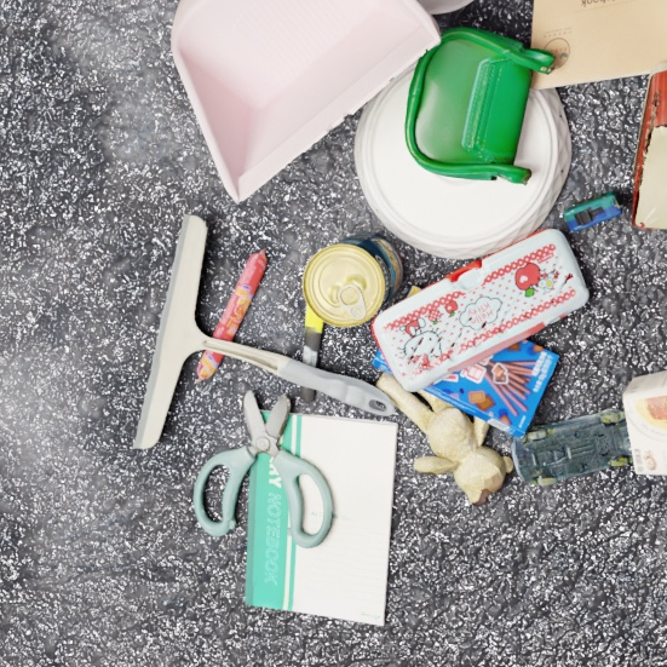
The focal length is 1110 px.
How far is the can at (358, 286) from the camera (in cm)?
103.8
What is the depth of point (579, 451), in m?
1.038
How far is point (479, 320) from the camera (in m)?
0.996
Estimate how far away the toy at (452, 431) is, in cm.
107.0
